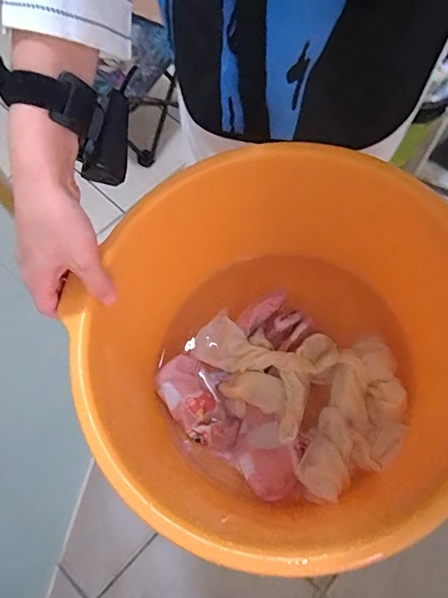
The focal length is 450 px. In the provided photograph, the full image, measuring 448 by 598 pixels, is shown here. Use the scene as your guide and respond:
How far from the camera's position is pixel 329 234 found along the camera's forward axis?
488 mm

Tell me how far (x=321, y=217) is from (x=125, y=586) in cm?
76.3

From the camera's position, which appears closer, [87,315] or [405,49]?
[87,315]

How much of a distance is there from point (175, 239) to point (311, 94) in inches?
9.23

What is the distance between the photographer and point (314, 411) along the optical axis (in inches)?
20.51

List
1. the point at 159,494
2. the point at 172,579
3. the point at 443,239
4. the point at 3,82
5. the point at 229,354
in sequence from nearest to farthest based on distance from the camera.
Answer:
the point at 3,82
the point at 159,494
the point at 443,239
the point at 229,354
the point at 172,579

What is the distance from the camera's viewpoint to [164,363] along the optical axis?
0.53m

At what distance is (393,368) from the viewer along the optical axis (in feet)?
1.69

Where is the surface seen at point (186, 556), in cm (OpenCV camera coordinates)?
(-7.0, 49.1, 84.6)

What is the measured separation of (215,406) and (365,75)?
41.8cm

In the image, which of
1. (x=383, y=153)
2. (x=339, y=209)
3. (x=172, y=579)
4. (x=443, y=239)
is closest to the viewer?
(x=443, y=239)

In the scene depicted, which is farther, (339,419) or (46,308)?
(339,419)

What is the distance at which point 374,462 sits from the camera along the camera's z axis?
476 millimetres

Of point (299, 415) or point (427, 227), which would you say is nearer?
point (427, 227)

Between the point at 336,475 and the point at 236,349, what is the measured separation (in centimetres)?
17.8

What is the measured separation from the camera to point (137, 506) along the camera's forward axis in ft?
1.09

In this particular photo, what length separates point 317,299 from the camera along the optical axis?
0.60m

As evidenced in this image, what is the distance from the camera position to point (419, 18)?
46.8 cm

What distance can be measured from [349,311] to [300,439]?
7.46 inches

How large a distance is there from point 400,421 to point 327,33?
431 mm

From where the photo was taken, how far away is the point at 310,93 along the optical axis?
52.9 centimetres

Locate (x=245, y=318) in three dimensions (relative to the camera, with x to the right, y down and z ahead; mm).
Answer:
(27, 25, 543)

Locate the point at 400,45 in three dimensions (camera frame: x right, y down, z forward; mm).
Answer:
(194, -278, 490)
